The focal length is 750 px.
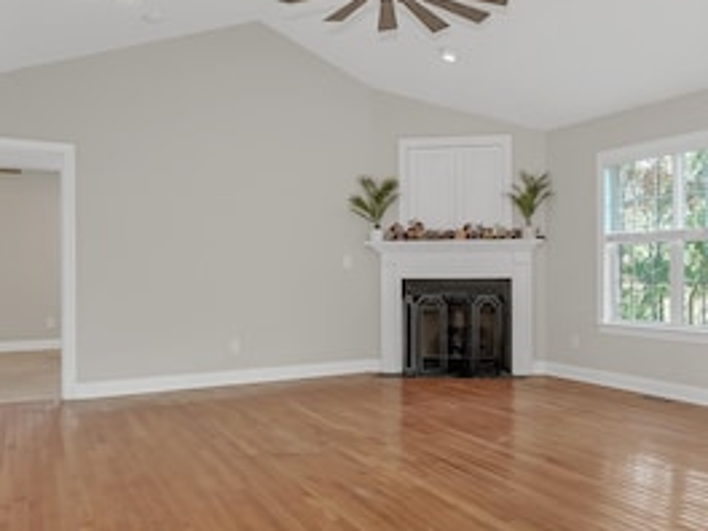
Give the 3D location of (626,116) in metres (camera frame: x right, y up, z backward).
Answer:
(2.37, 1.30, -6.20)

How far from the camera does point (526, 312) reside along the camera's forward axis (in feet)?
23.8

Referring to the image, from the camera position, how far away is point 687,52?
4.85 meters

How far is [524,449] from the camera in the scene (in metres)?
4.22

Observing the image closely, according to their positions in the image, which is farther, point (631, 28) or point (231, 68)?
point (231, 68)

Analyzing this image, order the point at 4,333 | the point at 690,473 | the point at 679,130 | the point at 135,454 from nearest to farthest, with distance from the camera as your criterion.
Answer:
the point at 690,473 < the point at 135,454 < the point at 679,130 < the point at 4,333

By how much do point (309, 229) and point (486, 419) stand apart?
304 cm

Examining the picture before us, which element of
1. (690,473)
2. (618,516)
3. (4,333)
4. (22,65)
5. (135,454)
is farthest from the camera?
(4,333)

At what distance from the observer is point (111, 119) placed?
6857 millimetres

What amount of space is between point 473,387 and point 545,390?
65cm

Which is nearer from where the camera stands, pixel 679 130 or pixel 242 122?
pixel 679 130

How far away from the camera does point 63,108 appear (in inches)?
265

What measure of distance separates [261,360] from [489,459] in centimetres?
365

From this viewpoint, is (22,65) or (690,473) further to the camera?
(22,65)

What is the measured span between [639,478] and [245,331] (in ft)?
14.6

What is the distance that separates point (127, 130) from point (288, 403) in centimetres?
270

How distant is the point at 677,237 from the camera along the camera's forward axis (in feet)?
18.6

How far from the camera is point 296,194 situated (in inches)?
293

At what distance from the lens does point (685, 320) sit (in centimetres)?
562

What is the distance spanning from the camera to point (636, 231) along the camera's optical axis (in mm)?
6170

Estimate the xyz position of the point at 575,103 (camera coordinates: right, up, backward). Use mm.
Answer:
(1964, 1440, -6385)

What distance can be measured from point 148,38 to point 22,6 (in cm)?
169

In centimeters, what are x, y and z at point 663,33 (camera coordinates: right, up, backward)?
(208, 157, -473)
